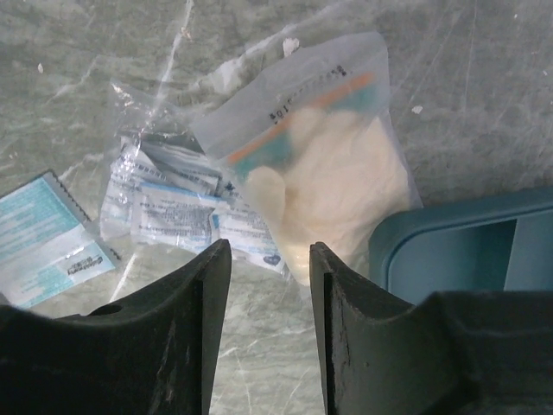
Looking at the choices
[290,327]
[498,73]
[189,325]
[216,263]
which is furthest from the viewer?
[290,327]

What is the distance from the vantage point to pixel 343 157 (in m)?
0.16

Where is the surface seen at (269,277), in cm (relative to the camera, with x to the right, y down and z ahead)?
(-0.8, 4.4, 20.9)

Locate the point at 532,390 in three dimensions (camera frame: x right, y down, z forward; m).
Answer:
(0.021, 0.016, 0.029)

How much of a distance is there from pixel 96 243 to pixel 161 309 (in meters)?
0.13

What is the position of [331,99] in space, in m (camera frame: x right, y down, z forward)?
(0.023, -0.049, 0.159)

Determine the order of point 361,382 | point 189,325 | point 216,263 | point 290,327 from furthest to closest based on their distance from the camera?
point 290,327, point 216,263, point 189,325, point 361,382

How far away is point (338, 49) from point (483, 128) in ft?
0.33

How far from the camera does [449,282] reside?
0.746 feet

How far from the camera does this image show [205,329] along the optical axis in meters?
0.10

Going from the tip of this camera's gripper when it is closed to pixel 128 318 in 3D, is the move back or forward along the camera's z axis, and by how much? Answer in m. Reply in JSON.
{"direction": "back", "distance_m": 0.084}

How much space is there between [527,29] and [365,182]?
12.0cm

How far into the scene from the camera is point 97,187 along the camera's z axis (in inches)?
6.91

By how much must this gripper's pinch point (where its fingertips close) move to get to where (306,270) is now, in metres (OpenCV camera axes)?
(0.016, 0.019, 0.035)

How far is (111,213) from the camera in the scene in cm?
16.1

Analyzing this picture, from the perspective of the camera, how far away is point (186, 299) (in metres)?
0.09

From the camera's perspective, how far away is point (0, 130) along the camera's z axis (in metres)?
0.16

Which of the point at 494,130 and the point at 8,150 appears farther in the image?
the point at 494,130

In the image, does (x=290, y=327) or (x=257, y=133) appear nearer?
(x=257, y=133)

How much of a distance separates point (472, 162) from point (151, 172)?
0.18 meters

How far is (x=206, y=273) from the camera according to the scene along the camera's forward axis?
0.10 metres

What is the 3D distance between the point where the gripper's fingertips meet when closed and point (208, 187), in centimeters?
5.0

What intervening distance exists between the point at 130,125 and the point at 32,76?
4.6 cm

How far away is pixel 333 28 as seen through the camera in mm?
164

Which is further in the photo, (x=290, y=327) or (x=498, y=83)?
(x=290, y=327)

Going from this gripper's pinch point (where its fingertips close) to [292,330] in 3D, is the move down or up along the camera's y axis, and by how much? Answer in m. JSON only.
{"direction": "down", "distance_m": 0.067}

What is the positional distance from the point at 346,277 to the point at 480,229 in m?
0.16
